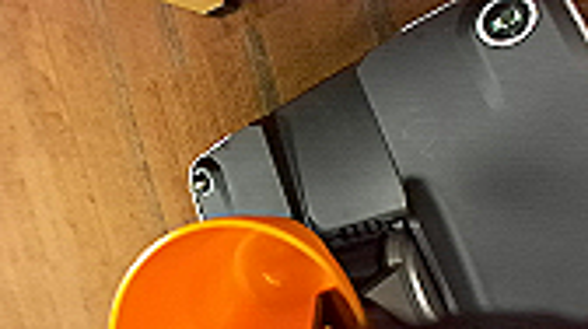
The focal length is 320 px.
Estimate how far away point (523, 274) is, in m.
0.363
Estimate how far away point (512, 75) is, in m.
0.356
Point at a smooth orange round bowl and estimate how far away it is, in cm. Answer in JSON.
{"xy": [239, 271], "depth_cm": 16.8}
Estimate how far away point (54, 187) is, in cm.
151.8
